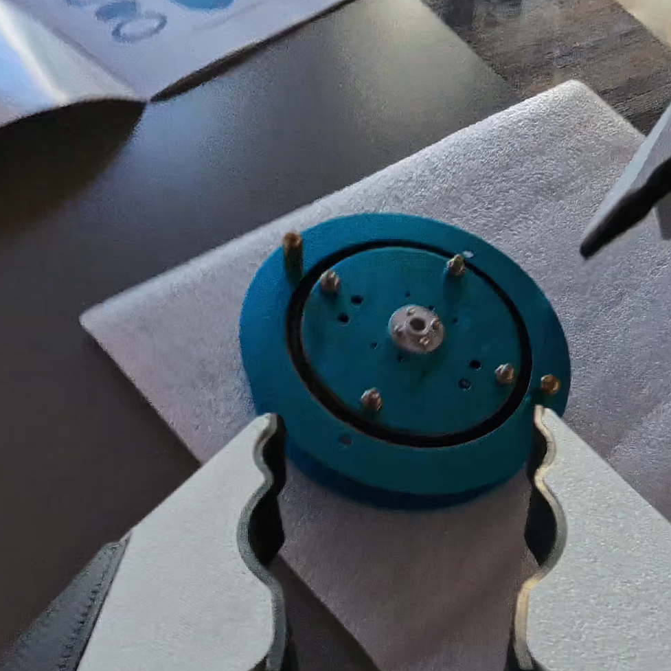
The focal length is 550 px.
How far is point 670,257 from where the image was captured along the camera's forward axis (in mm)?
273

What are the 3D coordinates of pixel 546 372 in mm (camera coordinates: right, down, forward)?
(79, 16, 196)

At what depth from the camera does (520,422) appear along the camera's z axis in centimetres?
18.3

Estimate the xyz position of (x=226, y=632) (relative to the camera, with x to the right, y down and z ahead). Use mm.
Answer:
(-15, 41, 70)

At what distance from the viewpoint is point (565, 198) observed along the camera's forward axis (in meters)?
0.294

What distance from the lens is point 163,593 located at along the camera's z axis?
0.259 feet

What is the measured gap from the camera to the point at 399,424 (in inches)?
7.06

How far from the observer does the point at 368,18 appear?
381 mm

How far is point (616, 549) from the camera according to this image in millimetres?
77

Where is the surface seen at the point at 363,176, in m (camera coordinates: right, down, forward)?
(0.018, -0.069, 0.295)

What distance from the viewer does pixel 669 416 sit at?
0.216 m

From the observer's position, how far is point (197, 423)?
204mm
